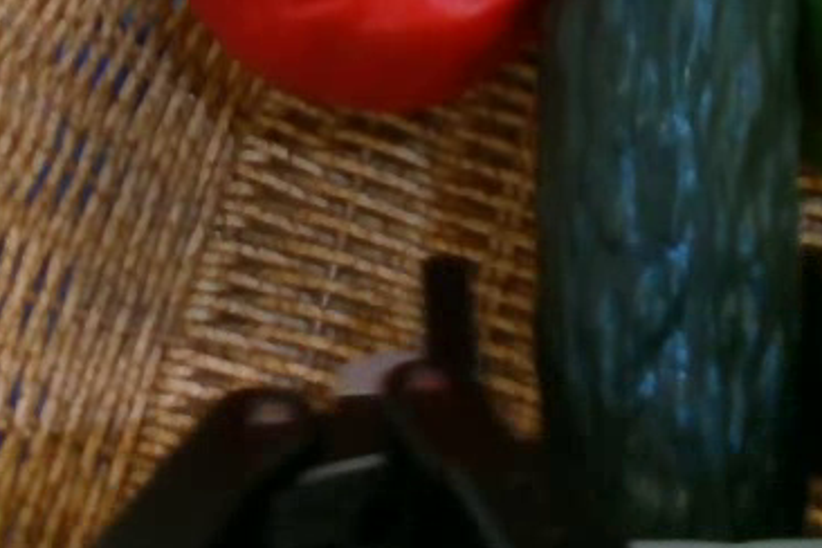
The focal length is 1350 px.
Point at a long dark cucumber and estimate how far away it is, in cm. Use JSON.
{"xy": [668, 313], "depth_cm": 17.0}
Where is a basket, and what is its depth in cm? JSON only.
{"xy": [39, 230], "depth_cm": 23.8}
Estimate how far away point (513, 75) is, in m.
0.254
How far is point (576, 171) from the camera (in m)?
0.179
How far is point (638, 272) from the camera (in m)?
0.171
